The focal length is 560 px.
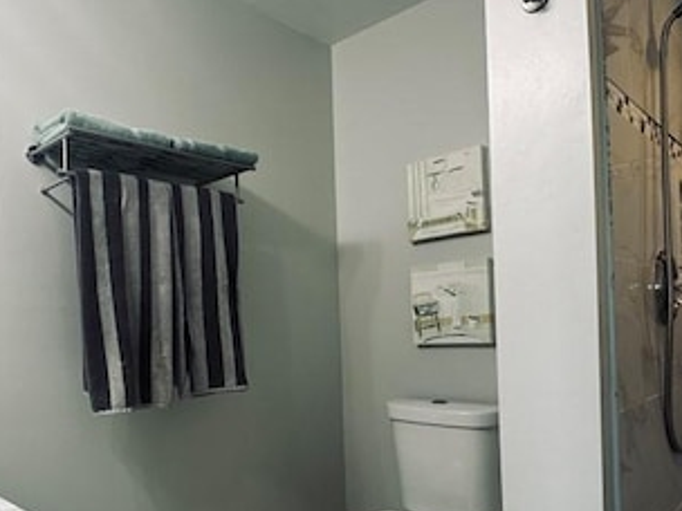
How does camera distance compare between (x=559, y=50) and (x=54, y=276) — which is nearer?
(x=559, y=50)

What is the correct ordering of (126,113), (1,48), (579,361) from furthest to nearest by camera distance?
(126,113) > (1,48) > (579,361)

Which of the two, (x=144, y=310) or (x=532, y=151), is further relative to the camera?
(x=144, y=310)

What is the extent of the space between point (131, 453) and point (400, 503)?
1072 millimetres

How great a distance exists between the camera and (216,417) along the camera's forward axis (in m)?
1.84

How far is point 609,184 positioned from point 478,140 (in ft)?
3.30

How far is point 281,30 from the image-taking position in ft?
7.63

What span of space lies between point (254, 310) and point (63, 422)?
803 millimetres

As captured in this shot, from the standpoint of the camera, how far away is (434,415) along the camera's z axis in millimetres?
1895

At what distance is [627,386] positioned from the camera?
3.88 ft

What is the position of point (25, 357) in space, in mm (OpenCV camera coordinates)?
(-865, 278, 1383)

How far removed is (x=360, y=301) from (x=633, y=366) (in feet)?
4.03

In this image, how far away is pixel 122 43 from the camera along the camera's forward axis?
1754 millimetres

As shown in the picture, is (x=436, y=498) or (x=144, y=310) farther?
(x=436, y=498)

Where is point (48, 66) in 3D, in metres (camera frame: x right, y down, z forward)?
(-0.84, -0.54, 1.55)

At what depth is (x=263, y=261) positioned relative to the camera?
2.10 m

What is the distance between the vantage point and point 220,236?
1.78 metres

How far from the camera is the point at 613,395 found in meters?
1.10

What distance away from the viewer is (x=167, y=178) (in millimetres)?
1787

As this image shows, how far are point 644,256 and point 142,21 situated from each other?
1.57 meters

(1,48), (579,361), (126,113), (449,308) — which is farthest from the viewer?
(449,308)

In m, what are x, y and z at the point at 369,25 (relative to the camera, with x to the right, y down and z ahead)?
(0.07, -0.89, 2.42)

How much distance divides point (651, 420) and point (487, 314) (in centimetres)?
71
